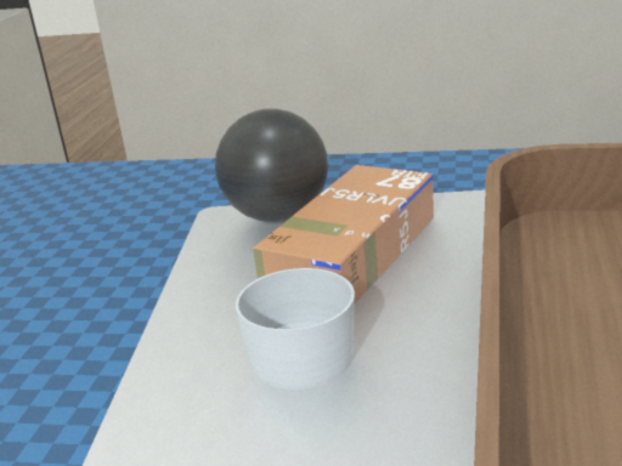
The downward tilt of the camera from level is 26°.
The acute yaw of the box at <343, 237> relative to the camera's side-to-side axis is 60°.
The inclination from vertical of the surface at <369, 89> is 0°.
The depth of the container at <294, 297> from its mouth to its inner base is 26 mm.
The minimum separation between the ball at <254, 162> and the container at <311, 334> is 92 mm.
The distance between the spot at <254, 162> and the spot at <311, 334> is 148 mm.
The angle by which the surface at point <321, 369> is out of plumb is 6°.
